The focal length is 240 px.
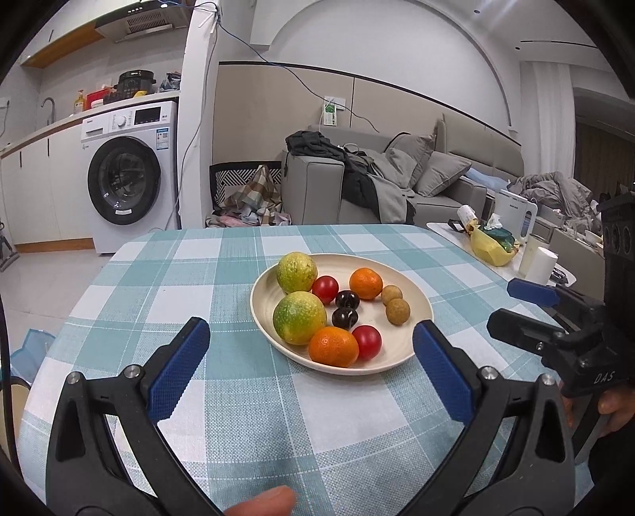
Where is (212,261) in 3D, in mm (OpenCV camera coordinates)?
(-172, 21, 404)

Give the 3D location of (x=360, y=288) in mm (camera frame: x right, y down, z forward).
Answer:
(68, 53, 322)

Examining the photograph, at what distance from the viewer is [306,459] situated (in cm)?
13.9

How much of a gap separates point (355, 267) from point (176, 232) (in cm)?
40.9

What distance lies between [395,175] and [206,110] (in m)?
1.338

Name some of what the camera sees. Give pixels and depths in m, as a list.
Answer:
- grey sofa (436, 210): 1.489 m
- washing machine (131, 179): 1.172 m
- cream plate (417, 294): 0.302 m
- side table (512, 268): 0.684 m

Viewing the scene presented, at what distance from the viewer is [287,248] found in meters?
0.478

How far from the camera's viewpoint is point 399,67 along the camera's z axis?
66.91 inches

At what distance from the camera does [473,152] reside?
6.890 ft

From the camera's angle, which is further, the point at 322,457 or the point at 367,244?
the point at 367,244

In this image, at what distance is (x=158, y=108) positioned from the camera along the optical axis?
103.7cm

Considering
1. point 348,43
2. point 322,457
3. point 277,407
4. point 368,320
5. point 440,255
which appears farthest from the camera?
point 348,43

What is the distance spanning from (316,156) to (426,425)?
52.98 inches

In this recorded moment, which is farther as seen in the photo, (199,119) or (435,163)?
(435,163)

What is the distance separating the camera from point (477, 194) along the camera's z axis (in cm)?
159.6

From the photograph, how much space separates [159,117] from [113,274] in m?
1.210

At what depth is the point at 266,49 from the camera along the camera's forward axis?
4.692 feet

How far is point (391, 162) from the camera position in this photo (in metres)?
1.578
